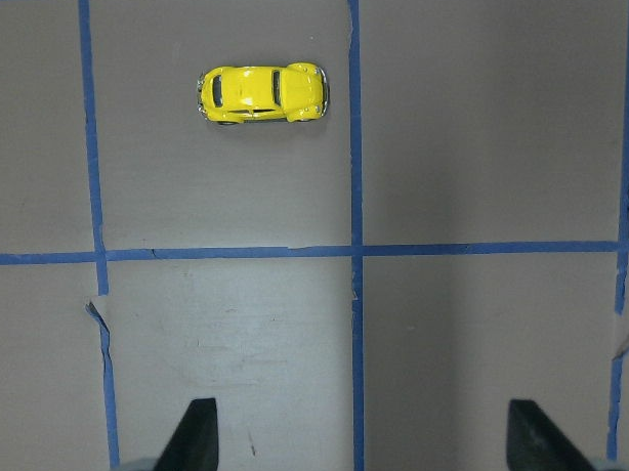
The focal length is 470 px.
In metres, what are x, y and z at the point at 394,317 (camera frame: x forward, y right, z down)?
(0.445, 0.076, 0.078)

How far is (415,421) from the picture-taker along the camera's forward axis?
455 millimetres

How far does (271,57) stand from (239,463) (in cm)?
38.9

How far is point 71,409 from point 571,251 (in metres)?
0.503

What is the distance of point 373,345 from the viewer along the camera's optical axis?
44.9 centimetres

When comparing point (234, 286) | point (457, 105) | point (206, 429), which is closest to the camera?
point (206, 429)

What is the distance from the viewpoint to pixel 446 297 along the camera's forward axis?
1.445ft

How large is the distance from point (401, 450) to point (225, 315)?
8.45 inches

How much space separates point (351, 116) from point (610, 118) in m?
0.230

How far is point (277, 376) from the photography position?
45.7 centimetres

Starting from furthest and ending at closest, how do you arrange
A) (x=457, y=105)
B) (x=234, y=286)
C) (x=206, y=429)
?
(x=234, y=286) > (x=457, y=105) > (x=206, y=429)

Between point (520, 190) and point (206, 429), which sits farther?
point (520, 190)

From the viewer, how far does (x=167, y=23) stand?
1.400ft

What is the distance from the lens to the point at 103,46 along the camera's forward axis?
1.414ft

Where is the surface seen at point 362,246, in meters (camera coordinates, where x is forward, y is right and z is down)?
(0.439, 0.044, 0.010)

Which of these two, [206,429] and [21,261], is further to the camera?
[21,261]

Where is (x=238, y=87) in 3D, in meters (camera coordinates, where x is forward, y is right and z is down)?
(0.402, -0.064, -0.125)

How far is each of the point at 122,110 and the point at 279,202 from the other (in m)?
0.165

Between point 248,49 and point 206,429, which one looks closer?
point 206,429

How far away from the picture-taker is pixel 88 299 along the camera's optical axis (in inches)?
18.00

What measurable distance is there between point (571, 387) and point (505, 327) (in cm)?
8.8

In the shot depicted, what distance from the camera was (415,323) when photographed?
0.444 meters

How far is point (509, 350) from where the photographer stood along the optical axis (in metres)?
0.443
